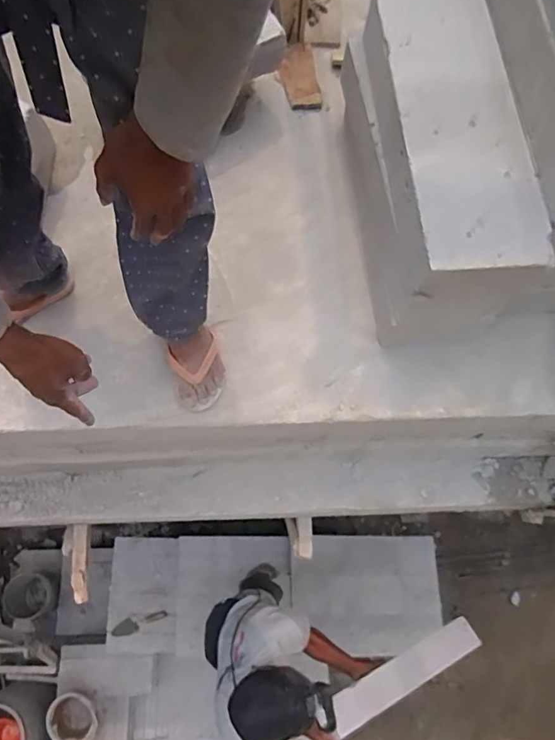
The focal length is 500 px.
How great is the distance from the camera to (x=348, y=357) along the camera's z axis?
1062 mm

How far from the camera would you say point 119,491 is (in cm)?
129.7

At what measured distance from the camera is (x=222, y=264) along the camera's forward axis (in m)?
1.126

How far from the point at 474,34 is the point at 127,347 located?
2.952 feet

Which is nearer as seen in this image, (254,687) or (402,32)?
(402,32)

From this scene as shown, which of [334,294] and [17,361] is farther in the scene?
[334,294]

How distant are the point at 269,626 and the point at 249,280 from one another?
112.2 cm

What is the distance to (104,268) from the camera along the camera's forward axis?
1.116 m

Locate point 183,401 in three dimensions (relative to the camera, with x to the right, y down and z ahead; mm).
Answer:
(-190, 63, 994)

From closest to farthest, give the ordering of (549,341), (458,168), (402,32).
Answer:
(458,168)
(402,32)
(549,341)

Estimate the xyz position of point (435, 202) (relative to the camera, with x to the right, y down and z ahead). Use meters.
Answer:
(0.251, -0.267, 0.832)

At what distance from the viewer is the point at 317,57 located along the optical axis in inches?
52.99

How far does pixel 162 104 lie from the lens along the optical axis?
0.463 meters

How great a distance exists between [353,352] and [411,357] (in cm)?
12.1

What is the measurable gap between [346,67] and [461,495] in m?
1.069

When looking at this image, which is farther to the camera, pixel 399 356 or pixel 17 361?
pixel 399 356

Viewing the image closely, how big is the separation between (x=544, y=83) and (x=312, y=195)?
1.637 feet

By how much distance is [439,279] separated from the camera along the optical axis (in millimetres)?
817

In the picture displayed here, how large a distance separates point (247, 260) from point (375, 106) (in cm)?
39.4

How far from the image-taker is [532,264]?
81.3cm

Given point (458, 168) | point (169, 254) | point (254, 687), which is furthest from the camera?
point (254, 687)

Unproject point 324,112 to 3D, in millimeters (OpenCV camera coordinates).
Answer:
(113, -639, 1289)

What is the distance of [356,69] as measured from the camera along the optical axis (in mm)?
1079
